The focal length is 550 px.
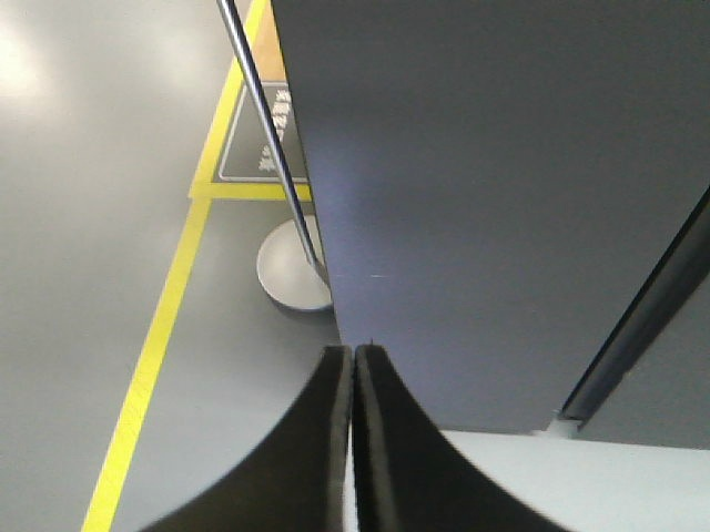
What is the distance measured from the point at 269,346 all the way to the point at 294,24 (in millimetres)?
909

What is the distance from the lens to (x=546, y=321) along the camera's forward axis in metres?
0.707

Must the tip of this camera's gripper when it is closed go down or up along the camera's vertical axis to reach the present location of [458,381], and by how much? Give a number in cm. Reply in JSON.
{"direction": "down", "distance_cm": 18.0}

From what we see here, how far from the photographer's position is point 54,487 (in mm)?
1091

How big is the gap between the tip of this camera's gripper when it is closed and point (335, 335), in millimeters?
1103

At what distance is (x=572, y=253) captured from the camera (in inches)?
23.22

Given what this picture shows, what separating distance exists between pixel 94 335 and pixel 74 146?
27.30 inches

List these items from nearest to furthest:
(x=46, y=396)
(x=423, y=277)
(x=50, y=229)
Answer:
(x=423, y=277), (x=46, y=396), (x=50, y=229)

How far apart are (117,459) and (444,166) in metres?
0.963

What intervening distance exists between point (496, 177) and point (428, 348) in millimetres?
353

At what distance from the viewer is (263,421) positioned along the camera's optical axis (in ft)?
3.679

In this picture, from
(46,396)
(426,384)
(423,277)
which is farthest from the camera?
(46,396)

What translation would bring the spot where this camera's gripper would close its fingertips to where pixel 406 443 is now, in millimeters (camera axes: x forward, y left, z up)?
(-42, -8, 2)

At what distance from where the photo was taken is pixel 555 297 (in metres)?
0.660

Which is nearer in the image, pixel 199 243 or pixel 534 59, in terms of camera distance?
pixel 534 59

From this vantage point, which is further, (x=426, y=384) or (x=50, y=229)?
(x=50, y=229)

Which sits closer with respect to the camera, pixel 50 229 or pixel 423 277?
pixel 423 277

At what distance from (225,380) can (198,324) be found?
0.164 meters

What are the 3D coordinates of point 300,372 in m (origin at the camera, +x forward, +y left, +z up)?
(1.172, 0.114, -0.263)

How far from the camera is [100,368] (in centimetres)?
123.6

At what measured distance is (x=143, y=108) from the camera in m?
1.746

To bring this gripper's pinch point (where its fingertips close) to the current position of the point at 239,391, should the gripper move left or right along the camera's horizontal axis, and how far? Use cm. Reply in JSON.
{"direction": "left", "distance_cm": 24.2}

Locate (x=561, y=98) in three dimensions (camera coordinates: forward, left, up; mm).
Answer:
(433, -164, 120)

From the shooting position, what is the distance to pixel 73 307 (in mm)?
1341

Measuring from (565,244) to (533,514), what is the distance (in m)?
0.556

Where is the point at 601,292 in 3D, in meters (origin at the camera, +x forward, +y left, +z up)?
(0.645, -0.291, -0.049)

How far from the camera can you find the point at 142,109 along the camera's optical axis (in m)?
1.743
